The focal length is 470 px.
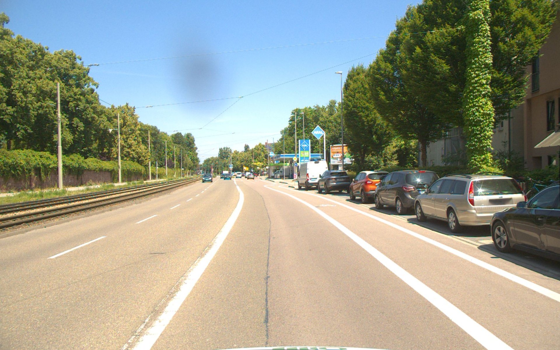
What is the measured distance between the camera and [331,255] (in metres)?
8.89

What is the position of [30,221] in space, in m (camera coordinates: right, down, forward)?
(-8.77, 1.63, 16.27)

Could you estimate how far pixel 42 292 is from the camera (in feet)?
20.2

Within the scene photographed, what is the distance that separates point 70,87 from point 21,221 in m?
51.1

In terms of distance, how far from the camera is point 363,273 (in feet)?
24.3

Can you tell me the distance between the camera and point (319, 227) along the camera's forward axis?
13.3m

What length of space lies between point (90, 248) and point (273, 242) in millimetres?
3856

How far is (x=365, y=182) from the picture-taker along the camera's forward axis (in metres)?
23.7

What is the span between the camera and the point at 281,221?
1490 centimetres

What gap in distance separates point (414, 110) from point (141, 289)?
23815 millimetres

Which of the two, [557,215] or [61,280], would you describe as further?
[557,215]

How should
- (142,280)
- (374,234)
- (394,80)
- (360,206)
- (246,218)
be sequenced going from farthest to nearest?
1. (394,80)
2. (360,206)
3. (246,218)
4. (374,234)
5. (142,280)

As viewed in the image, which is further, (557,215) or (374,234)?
(374,234)

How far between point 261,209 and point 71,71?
50.6m

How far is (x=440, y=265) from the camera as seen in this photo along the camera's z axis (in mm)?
8195

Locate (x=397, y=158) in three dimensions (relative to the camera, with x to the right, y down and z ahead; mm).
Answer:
(16665, -1883, 69268)

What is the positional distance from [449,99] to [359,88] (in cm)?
1679

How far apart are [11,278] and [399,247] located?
23.8ft

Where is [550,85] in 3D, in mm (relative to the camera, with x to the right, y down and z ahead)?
(13300, -4123, 23563)

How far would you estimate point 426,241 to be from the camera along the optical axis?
11076 millimetres

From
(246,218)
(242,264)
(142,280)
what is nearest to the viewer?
(142,280)

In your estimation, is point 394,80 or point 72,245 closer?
point 72,245

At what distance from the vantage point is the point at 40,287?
6.41m
